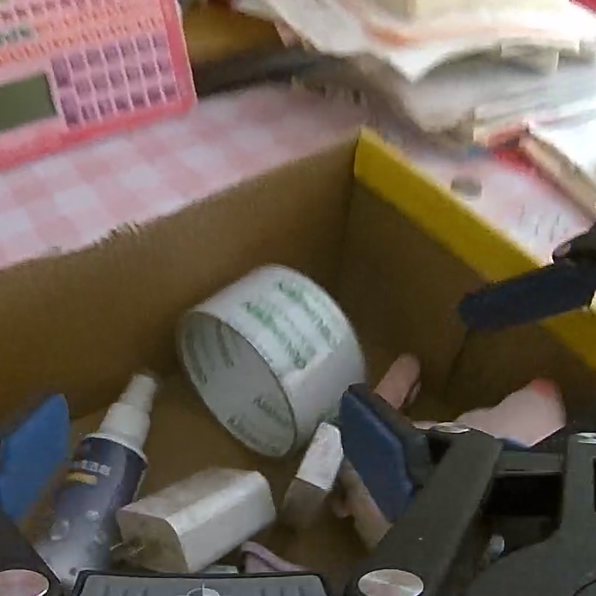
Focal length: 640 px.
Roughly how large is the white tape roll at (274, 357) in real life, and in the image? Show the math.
True size ~ 7.4 cm
Opposite edges: (219, 291), (323, 421)
Apparent size = sqrt((323 - 219)**2 + (421 - 291)**2) = 166 px
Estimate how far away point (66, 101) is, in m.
0.498
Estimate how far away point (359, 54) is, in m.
0.467
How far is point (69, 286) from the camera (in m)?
0.261
